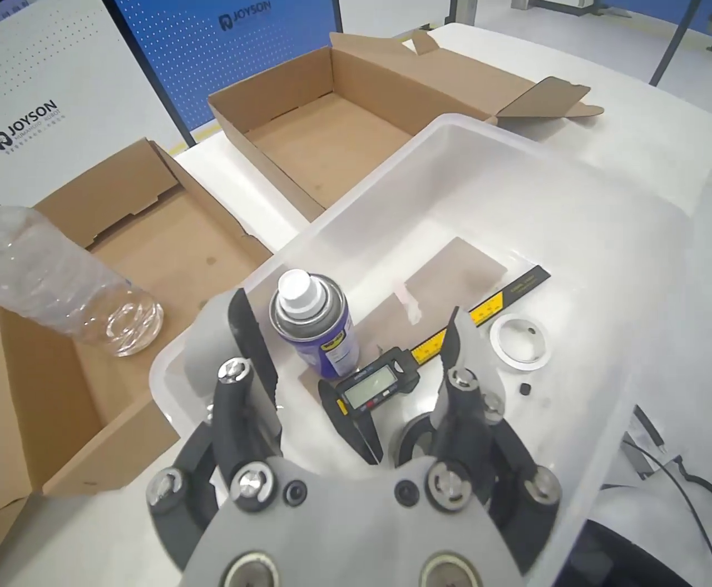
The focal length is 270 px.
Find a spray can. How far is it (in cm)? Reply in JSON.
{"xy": [317, 328], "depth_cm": 14.6}
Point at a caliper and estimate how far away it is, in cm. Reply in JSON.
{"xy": [411, 356], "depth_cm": 20.0}
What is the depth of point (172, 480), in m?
0.071
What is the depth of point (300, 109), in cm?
43.9
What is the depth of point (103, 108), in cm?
148.8
